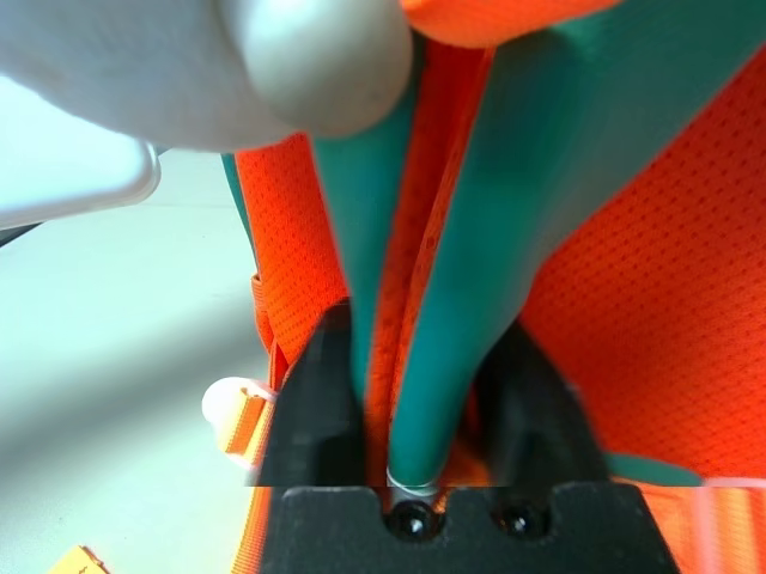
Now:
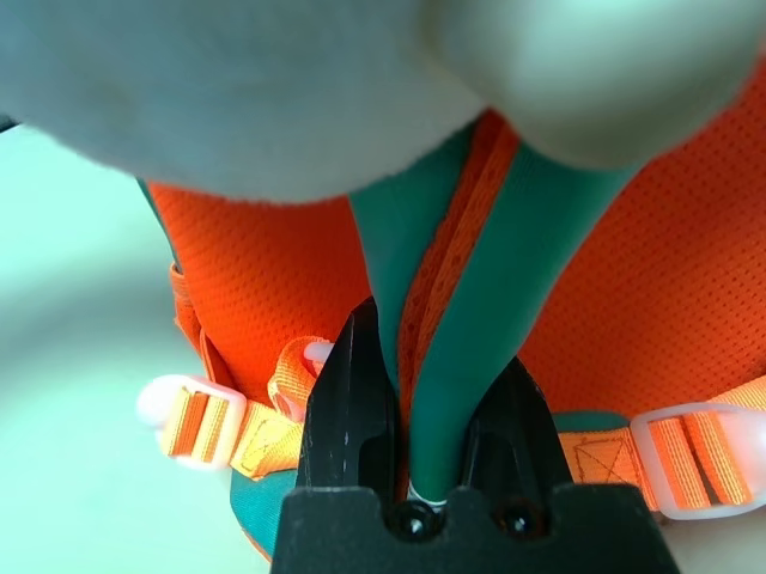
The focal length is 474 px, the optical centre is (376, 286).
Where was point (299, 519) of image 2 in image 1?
on the gripper
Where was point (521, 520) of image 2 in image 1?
on the gripper
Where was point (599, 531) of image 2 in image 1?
on the gripper
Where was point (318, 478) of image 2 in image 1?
on the gripper
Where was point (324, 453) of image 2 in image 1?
on the gripper
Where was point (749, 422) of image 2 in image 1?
out of view
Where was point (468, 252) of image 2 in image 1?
moved
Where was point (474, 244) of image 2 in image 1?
moved
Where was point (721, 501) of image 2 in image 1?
out of view
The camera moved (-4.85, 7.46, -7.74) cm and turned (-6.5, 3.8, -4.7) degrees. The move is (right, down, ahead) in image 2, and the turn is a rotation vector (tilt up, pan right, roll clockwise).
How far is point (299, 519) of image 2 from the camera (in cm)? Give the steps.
In image 1: it moves with the camera, so can't triangulate
Depth by eye: about 6.0 cm
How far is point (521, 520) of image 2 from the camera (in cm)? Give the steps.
In image 1: it moves with the camera, so can't triangulate
Depth by eye: about 6.3 cm
